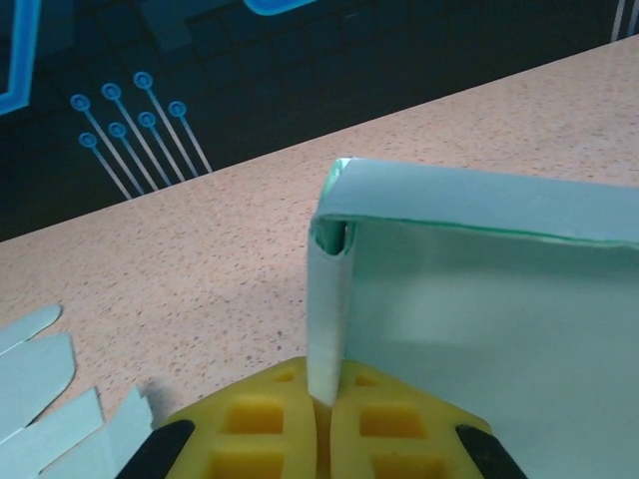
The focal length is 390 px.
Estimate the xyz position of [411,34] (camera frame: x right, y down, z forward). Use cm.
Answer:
(9.9, -22.0, 41.5)

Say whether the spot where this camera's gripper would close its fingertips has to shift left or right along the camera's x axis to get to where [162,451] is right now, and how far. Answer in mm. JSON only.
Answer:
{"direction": "left", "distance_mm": 24}

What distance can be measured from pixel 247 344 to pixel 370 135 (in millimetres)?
279

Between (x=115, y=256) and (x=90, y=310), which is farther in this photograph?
(x=115, y=256)

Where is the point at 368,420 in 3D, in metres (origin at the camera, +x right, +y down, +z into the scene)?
(0.009, 0.033, 0.069)

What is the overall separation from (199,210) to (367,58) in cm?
24.9

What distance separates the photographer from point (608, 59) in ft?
1.39

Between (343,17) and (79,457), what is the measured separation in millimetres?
436

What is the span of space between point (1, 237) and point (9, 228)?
2.0cm

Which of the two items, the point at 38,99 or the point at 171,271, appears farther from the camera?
the point at 38,99

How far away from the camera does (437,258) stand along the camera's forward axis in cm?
9.5

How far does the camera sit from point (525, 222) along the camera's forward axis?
0.188 feet

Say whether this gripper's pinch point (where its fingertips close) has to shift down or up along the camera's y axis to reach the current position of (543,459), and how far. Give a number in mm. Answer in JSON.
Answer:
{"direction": "down", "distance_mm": 37}

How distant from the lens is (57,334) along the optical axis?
33.9 centimetres

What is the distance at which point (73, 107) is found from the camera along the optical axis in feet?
1.36

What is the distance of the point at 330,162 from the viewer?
425 mm

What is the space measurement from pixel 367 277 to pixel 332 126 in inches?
15.69

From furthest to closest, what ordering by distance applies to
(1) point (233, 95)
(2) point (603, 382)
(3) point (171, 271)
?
(1) point (233, 95) → (3) point (171, 271) → (2) point (603, 382)

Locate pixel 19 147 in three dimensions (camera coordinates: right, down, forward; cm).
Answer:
(-33.9, -10.4, 43.5)

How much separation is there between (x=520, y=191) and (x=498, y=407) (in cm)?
7.9

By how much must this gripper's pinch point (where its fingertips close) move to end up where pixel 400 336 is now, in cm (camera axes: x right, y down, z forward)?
(2.1, -0.8, 1.2)

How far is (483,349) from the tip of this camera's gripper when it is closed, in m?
0.05

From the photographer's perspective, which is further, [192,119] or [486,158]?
[192,119]

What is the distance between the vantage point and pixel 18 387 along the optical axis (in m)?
0.30

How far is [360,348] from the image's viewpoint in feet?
0.35

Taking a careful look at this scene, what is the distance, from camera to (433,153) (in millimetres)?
385

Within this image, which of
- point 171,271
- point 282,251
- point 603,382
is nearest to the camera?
point 603,382
